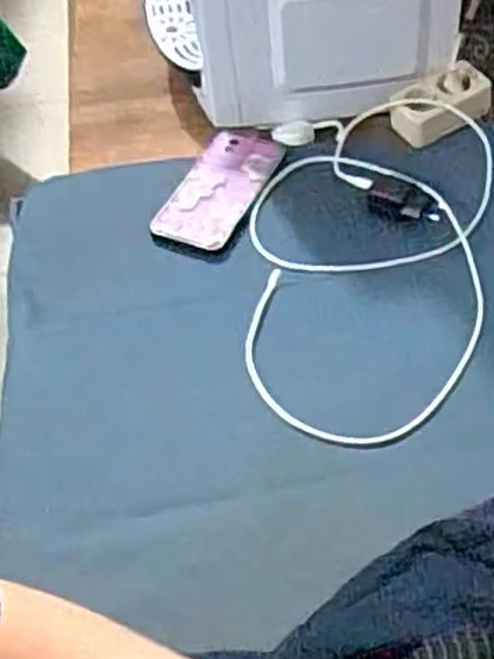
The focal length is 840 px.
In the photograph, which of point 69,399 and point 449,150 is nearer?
point 69,399

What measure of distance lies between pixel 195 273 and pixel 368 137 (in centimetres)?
27.7

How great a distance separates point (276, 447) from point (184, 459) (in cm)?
7.0

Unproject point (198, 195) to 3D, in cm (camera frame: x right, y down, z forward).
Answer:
(-4.6, -13.5, 86.7)

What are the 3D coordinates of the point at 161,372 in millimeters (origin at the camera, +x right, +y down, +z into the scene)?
(-67, 36, 712)

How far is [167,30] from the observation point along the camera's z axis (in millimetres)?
1009

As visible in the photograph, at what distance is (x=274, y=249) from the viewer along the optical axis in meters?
0.83

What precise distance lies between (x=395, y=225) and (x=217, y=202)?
0.18 meters

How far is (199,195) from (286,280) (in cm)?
14.7

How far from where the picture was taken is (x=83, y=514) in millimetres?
637

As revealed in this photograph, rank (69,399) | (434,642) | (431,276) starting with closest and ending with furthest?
(434,642) < (69,399) < (431,276)

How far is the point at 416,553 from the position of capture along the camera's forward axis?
554 millimetres

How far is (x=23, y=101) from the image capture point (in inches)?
94.85

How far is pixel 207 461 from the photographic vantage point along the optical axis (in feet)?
2.13

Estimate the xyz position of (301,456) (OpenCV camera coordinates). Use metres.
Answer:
(0.043, 0.098, 0.650)

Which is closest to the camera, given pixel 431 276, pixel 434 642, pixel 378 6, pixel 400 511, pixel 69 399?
pixel 434 642

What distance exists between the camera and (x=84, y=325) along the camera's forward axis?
29.75 inches

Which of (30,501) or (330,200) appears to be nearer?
(30,501)

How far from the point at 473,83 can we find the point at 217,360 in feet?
1.43

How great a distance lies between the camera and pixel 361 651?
0.51 metres

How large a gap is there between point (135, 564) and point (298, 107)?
56.5cm

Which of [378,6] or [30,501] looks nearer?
[30,501]

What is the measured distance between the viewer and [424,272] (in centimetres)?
78.4
